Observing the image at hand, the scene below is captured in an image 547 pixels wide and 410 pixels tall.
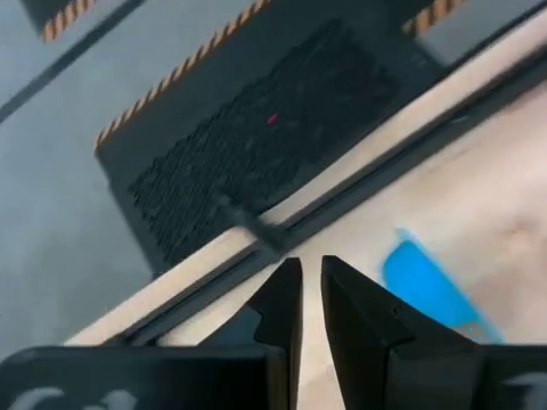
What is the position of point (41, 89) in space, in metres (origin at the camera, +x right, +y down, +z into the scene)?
(-1.040, -0.518, 1.648)

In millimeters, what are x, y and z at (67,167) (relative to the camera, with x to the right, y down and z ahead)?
(-850, -153, 1521)

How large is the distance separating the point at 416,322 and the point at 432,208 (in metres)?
0.24

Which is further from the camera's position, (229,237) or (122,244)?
(122,244)

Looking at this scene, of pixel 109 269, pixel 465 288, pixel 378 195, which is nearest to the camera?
pixel 465 288

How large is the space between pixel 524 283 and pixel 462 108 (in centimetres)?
13.5

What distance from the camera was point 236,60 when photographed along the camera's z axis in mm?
1274

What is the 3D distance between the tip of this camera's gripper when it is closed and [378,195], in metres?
0.21

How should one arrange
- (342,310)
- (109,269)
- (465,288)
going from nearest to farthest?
1. (342,310)
2. (465,288)
3. (109,269)

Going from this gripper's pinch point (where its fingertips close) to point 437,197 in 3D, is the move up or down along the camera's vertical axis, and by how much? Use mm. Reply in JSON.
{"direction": "up", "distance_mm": 26}

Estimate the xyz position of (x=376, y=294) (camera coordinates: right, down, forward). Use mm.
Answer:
(22, 19, 78)

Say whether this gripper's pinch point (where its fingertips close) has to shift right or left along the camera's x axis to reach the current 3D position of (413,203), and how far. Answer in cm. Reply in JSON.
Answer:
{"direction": "right", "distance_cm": 10.0}

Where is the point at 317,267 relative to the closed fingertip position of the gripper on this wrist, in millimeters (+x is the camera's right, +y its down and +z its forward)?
(25, 31, 193)

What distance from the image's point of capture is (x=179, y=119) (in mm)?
1295

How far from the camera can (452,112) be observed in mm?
281

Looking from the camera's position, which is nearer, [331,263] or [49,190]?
[331,263]

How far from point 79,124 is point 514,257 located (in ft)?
5.46

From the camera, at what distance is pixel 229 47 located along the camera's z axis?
129.6cm

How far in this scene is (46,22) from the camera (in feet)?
5.63

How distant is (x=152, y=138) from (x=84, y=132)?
0.40m

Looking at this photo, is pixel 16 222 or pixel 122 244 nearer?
pixel 122 244

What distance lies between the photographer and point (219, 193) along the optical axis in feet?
2.09

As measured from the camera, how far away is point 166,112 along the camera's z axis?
4.362ft

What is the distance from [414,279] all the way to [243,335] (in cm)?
18.8

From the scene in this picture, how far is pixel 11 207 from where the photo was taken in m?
1.57

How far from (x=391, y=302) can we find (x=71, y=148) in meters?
1.72

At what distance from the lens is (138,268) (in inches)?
52.71
